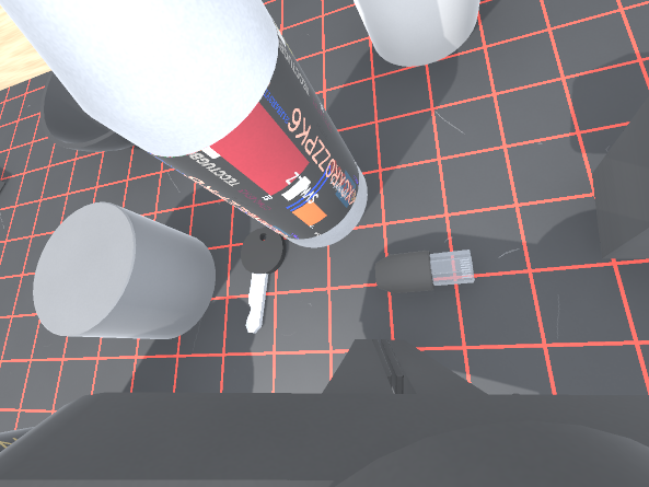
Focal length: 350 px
Q1. the plug at (422, 270) or the key at (261, 266) nearer to camera
A1. The plug is nearer the lens.

Q2. what is distance of the bottle at (197, 90) to the camera
Answer in mm. No need to be exact.
A2. About 72mm.

Q3. Work out how far the cylinder at (122, 277) is from the camera's viewpoint. Answer in mm. No need to be exact.
A3. That's 138mm.

Q4. Estimate how far from the lens the surface at (518, 161) is. Answer in mm. No need to be exact.
A4. About 145mm.

Q5. Answer this for the image: the surface at (374, 251) closer to the camera than the surface at (123, 358)?
A5. Yep

Q6. Distance of the surface at (401, 49) from the lens? Answer in mm. No need to be exact.
A6. Estimated at 166mm.

Q7. Find which of the surface at (414, 165) and the surface at (150, 147) lies farther from the camera.
A7. The surface at (414, 165) is more distant.

